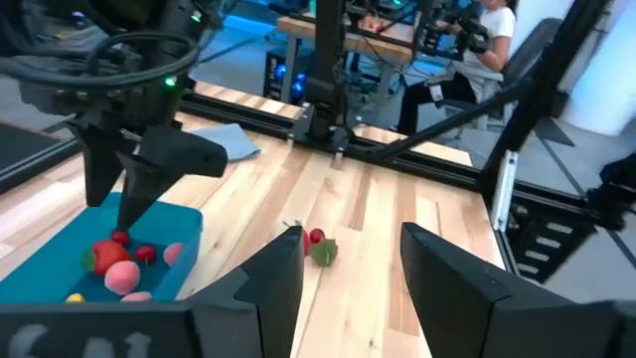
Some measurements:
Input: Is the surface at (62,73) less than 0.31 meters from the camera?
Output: yes
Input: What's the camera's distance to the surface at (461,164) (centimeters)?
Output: about 72.0 centimeters
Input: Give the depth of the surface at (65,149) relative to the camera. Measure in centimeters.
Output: about 51.9 centimeters
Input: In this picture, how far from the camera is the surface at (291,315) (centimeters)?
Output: about 8.4 centimeters
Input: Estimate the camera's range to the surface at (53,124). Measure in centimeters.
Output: about 203.3 centimeters
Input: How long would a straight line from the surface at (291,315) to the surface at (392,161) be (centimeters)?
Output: about 62.4 centimeters
